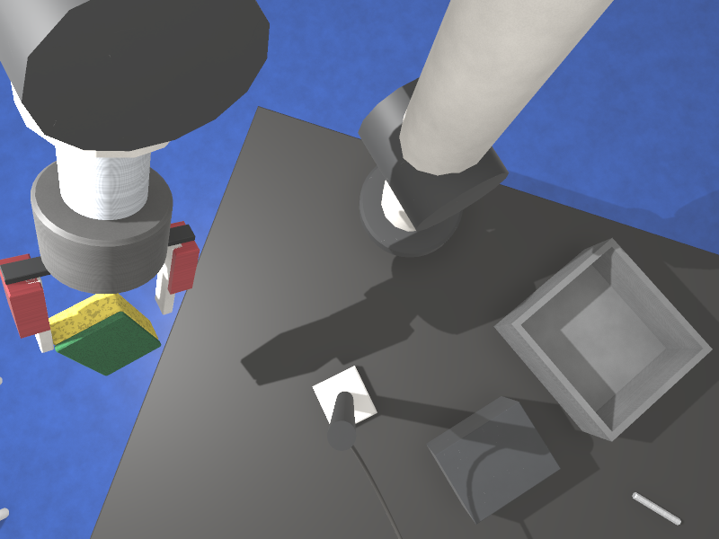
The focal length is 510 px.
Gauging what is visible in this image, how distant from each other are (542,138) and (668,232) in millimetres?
503

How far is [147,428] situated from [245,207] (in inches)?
12.13

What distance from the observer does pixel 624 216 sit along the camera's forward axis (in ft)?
5.404

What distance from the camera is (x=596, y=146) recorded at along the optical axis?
5.518ft

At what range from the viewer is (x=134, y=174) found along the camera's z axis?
287mm

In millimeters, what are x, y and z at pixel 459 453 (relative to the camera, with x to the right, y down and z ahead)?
(113, 207, 572)

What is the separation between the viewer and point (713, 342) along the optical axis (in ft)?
2.190

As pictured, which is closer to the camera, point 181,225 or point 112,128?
point 112,128

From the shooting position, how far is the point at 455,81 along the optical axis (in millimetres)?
325

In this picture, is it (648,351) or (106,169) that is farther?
(648,351)

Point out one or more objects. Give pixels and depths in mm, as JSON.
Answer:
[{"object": "box", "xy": [492, 457], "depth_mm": 572}, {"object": "bin", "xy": [603, 340], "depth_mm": 662}, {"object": "sponge", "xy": [103, 333], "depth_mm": 415}]

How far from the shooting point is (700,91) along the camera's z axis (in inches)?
67.70

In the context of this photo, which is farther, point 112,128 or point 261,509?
point 261,509

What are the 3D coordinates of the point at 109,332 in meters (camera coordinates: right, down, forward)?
(-0.206, 0.052, 0.419)

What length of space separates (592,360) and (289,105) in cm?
133.1

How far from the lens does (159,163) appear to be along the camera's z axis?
1.644 meters

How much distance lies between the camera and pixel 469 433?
57.6cm

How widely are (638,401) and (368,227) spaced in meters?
0.382
